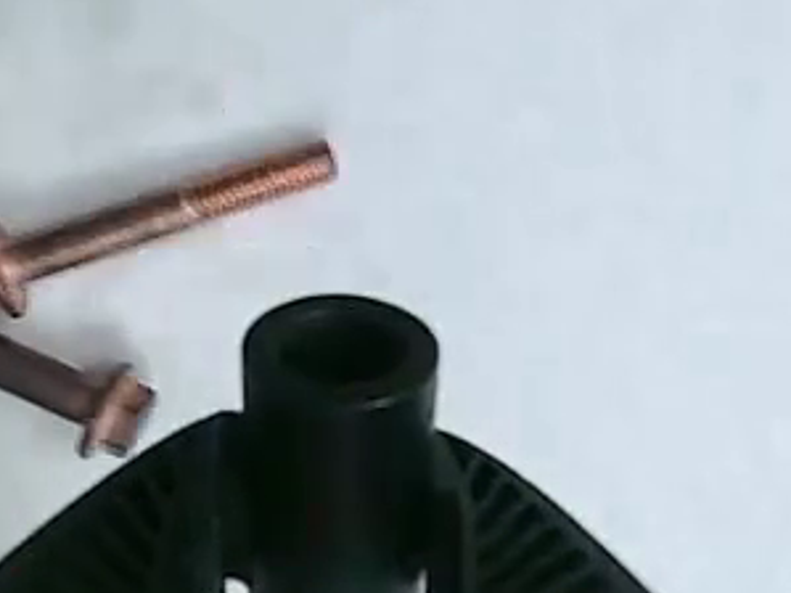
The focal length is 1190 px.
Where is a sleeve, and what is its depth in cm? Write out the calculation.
Position in the image: (342, 499)
Endpoints: (234, 484), (453, 484)
Size in pixels = 453 - 234 = 219 px
Real size: about 2.4 cm
Depth = focal length * real size / size in pixels = 1190 * 2.4 / 219 = 13.0 cm
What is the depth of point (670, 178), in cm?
23.1
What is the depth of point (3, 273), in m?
0.220
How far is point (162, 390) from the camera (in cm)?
24.0
